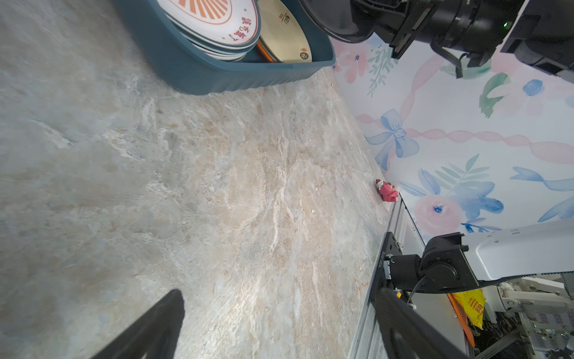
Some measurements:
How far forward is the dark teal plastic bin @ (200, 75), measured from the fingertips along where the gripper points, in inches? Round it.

6 inches

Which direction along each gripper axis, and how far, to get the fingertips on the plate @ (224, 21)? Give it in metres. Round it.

0.07 metres to the left, 0.14 metres up, 0.25 metres forward

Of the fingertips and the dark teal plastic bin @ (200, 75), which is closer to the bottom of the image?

the fingertips

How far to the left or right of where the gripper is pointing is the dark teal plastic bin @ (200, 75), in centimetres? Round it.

8 centimetres to the left

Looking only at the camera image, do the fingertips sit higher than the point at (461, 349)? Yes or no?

yes

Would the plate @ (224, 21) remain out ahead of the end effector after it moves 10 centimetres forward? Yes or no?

yes

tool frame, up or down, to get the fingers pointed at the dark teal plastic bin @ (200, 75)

up

